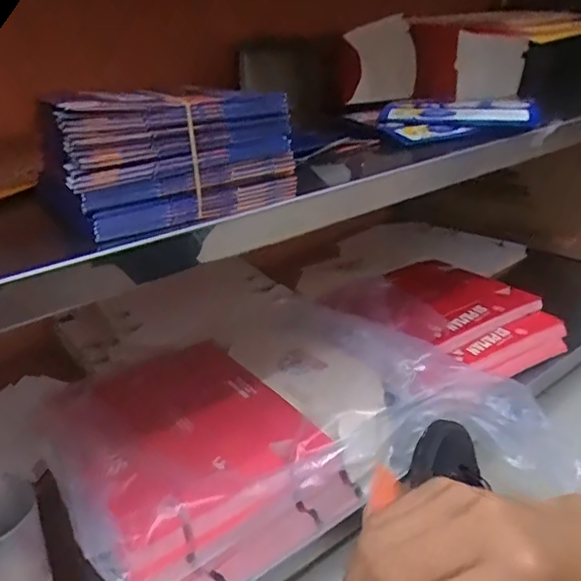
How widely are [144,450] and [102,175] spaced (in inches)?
13.17

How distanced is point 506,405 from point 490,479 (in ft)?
0.317

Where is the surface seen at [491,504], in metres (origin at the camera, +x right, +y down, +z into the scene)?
(0.074, 0.079, 0.212)

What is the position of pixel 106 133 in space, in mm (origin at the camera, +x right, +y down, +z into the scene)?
(-121, -104, 378)

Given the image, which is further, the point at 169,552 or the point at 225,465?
the point at 225,465

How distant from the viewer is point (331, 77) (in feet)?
2.100

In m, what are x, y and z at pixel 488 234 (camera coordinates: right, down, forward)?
(0.483, -0.136, 1.399)

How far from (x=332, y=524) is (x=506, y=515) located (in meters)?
0.437

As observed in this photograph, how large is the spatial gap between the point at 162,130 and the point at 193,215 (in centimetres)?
6.2

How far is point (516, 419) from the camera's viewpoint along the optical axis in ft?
2.194

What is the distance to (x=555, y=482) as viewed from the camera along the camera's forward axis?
2.199 ft

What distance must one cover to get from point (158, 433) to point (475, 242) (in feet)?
3.256

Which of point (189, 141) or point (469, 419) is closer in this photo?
point (189, 141)

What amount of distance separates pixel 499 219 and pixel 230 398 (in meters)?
0.860

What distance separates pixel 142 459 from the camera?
59.6 cm

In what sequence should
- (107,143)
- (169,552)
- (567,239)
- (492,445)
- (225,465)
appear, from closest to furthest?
(107,143)
(169,552)
(225,465)
(492,445)
(567,239)

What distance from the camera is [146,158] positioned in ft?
1.283

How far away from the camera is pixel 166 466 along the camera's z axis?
586mm

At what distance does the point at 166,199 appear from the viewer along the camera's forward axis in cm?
40.2

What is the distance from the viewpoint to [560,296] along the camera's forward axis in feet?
4.908

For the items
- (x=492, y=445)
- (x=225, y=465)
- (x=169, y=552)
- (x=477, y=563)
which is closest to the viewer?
(x=477, y=563)

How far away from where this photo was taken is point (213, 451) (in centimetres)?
61.7

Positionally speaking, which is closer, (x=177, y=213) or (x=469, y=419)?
(x=177, y=213)
